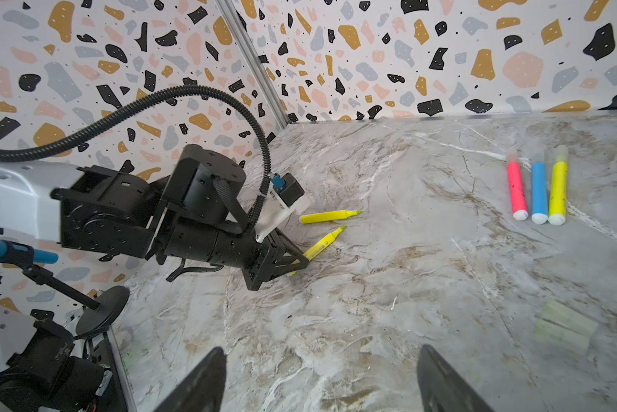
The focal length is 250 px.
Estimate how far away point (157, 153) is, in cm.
69.2
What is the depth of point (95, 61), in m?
0.579
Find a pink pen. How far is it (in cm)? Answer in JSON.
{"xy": [520, 213], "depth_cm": 31.7}
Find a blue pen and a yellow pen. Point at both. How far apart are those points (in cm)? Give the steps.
Blue pen: at (540, 205), depth ≈ 31.0 cm
Yellow pen: at (333, 214), depth ≈ 45.7 cm
Difference in the image plane ≈ 24.9 cm
Depth difference = 45.7 - 31.0 = 14.7 cm
Distance = √(difference in the image plane² + depth difference²) = √(24.9² + 14.7²) = 28.9 cm
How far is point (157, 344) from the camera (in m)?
0.439
